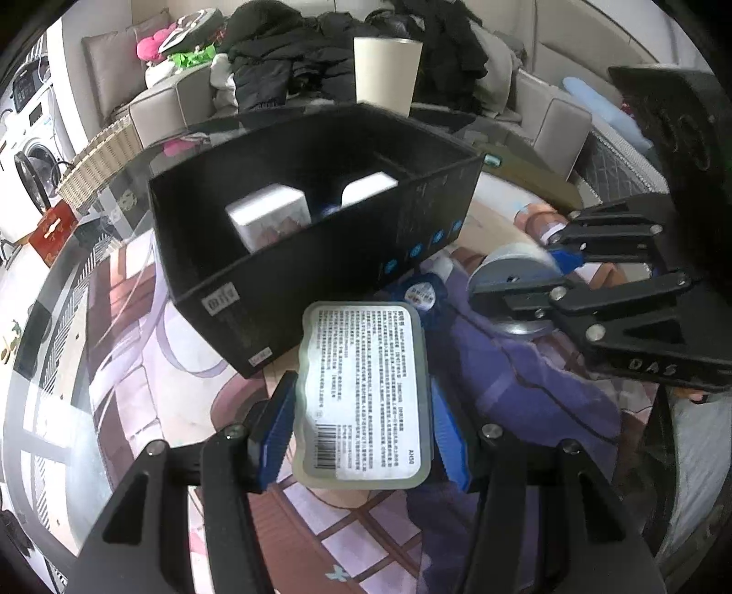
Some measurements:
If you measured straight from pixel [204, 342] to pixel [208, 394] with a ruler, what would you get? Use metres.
Approximately 0.033 metres.
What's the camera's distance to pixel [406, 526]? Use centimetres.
Approximately 10.0 centimetres.
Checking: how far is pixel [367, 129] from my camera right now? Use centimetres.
Approximately 19.9 centimetres.
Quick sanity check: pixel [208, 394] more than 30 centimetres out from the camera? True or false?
False.
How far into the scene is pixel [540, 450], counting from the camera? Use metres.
Approximately 0.066 metres.
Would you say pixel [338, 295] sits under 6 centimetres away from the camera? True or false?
False.
